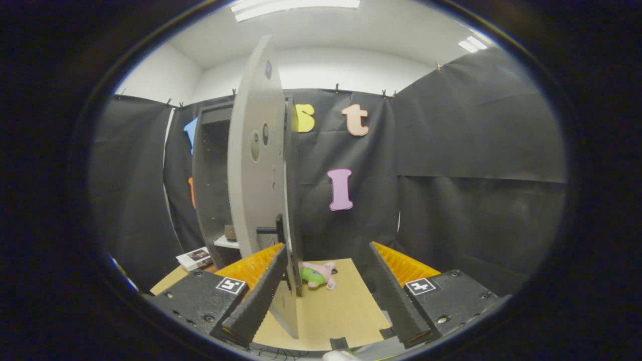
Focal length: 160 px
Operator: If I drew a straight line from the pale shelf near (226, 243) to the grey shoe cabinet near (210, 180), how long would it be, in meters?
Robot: About 0.303 meters.
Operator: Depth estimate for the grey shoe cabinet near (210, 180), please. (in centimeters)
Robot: I'd estimate 56.9 centimeters.
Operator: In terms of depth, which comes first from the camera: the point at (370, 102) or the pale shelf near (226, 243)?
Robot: The pale shelf near (226, 243) is closest.
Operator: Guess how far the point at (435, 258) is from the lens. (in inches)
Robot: Looks like 29.0 inches.
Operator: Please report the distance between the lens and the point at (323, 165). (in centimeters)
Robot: The point at (323, 165) sits about 106.6 centimeters away.
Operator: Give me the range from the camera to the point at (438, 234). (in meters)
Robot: About 0.745 meters.
